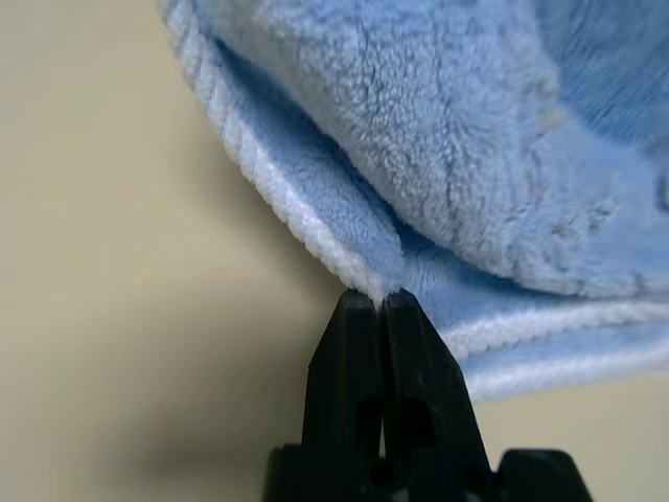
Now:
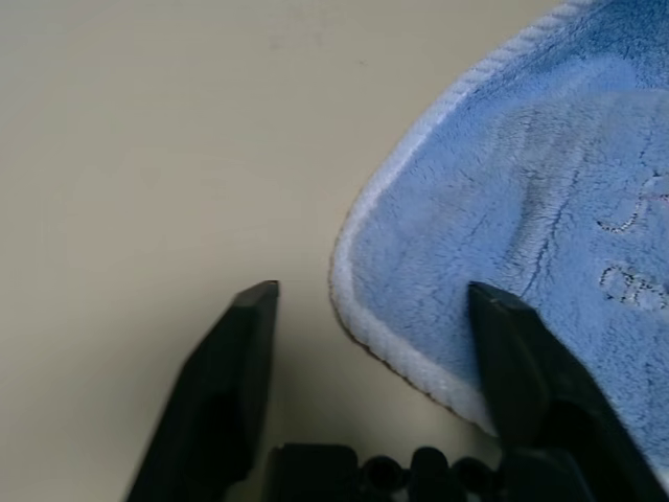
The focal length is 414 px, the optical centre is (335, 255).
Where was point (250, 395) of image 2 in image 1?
on the gripper
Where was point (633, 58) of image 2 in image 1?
out of view
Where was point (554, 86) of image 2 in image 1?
out of view
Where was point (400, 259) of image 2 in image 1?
moved
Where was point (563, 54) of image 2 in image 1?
out of view
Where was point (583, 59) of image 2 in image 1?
out of view
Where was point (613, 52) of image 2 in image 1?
out of view
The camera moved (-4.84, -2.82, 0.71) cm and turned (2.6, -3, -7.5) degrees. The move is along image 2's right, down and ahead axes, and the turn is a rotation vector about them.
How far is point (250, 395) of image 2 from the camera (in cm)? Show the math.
In image 1: it moves with the camera, so can't triangulate
Depth by eye ~ 8.0 cm
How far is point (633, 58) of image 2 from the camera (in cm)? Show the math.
In image 1: out of view, so can't triangulate
Depth by eye ~ 14.3 cm
